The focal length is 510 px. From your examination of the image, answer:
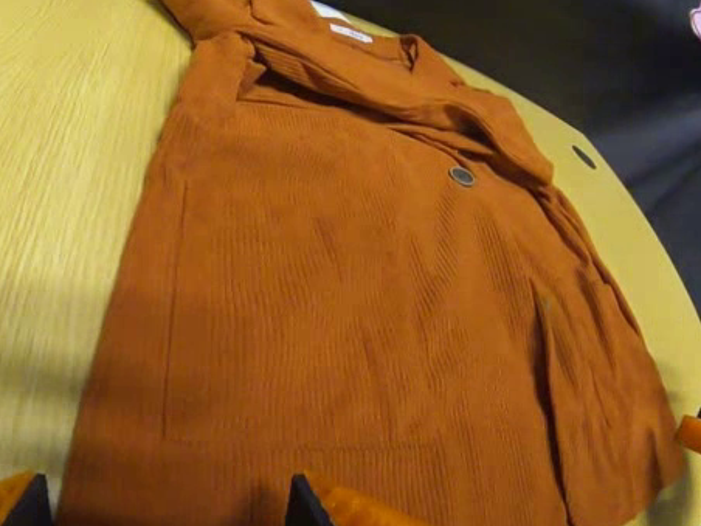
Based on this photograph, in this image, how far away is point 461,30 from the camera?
2.084ft

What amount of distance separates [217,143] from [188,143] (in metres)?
0.018

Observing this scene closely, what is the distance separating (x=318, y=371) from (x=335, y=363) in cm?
1.1

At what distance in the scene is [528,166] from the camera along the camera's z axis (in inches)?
17.79

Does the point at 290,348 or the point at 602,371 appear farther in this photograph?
the point at 602,371

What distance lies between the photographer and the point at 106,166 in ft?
0.723

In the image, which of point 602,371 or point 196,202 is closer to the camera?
point 196,202

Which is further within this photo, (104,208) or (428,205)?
(428,205)

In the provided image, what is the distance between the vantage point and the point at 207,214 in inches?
9.15

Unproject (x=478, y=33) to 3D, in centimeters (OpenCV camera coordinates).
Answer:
(21.5, -37.0, 64.4)

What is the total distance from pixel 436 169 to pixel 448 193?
0.085ft

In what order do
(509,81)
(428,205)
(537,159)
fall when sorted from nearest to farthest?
(428,205) < (537,159) < (509,81)

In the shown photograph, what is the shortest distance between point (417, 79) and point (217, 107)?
0.242 meters

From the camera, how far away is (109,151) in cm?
22.8

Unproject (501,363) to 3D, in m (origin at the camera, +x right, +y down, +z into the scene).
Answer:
(0.094, 0.065, 0.285)

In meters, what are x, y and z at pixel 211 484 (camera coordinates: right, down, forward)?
(-0.045, 0.091, 0.157)

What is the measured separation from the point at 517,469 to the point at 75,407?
0.227m

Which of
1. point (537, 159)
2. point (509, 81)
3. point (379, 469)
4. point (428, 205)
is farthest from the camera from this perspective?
point (509, 81)

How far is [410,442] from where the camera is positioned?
0.217 metres

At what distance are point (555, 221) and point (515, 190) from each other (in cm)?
5.3

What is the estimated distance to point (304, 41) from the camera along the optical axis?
1.204 ft

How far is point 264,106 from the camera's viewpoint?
31.2 cm

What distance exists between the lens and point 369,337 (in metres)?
0.240
